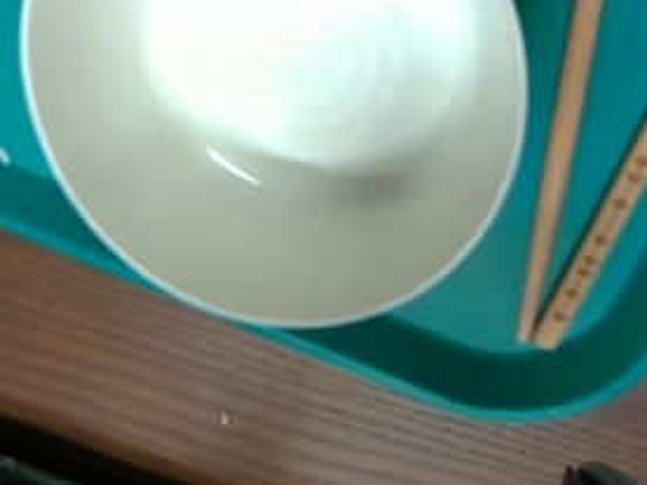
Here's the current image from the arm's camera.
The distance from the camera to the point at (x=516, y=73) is 15.7 centimetres.
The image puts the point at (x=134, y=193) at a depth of 20.5 centimetres.
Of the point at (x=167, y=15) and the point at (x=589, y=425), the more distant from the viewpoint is the point at (x=589, y=425).
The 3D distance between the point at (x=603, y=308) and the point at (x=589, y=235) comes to 2.6 centimetres.
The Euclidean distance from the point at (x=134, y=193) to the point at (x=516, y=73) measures 10.5 centimetres.
